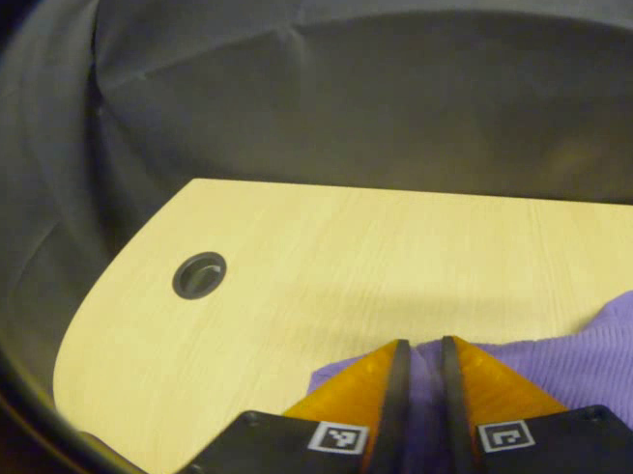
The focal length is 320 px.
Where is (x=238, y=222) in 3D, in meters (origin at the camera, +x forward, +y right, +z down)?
(0.309, -0.081, -0.015)

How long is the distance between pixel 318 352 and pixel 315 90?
0.260 m

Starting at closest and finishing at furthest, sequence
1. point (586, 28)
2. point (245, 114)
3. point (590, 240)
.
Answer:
point (586, 28) → point (590, 240) → point (245, 114)

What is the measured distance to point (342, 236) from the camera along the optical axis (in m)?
0.260

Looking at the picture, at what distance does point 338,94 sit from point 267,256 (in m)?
0.179

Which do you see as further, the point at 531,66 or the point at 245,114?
the point at 245,114

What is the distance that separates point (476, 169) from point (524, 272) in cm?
12.3

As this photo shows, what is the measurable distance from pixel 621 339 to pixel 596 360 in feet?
0.078

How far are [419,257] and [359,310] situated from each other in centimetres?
6.5

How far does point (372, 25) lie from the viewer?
201 mm

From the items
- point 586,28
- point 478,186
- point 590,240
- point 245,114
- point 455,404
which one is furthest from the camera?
point 245,114

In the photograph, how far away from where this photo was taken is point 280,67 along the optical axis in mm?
277

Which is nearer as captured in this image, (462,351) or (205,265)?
(462,351)

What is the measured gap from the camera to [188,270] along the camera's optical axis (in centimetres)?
27.1

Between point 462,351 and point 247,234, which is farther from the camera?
point 247,234

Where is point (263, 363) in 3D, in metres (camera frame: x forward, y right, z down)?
(0.188, -0.041, 0.093)

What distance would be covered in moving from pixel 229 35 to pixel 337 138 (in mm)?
202

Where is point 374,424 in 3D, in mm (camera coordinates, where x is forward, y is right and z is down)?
(78, 11, 65)

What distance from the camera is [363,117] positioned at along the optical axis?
27.0cm

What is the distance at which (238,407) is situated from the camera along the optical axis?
166 mm

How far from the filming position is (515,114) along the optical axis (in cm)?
19.3

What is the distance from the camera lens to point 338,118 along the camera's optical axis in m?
0.285

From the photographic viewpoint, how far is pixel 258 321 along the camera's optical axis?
214 millimetres
